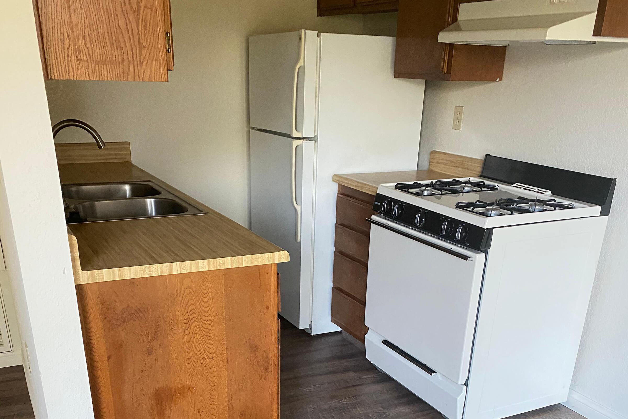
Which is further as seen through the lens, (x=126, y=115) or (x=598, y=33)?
(x=126, y=115)

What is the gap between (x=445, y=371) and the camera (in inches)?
81.5

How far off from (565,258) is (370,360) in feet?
3.41

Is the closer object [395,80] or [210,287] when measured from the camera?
[210,287]

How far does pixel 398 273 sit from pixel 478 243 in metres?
0.49

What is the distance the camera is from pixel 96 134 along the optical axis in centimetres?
199

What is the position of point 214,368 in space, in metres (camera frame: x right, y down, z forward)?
(-0.30, 0.48, 1.56)

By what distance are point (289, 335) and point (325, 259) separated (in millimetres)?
486

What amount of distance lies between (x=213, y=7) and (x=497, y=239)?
2.24 metres

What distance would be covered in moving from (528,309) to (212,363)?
4.07ft

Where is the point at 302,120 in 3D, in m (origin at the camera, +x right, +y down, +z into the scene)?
(-0.06, -0.45, 2.64)

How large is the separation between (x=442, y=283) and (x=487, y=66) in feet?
3.65

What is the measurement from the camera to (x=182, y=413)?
5.11 feet

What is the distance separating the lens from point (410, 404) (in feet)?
7.66

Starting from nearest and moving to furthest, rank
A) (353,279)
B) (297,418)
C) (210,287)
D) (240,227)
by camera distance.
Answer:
(210,287)
(240,227)
(297,418)
(353,279)

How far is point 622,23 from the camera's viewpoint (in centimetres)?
182

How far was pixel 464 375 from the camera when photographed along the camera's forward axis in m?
2.01

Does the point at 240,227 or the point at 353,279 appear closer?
the point at 240,227

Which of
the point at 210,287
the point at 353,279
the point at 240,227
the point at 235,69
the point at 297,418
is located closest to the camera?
the point at 210,287

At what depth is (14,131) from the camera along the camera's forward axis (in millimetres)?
1144

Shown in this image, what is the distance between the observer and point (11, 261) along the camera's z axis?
163 cm

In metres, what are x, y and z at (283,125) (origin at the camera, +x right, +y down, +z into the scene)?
(-0.16, -0.45, 2.81)

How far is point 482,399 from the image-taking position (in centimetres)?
207
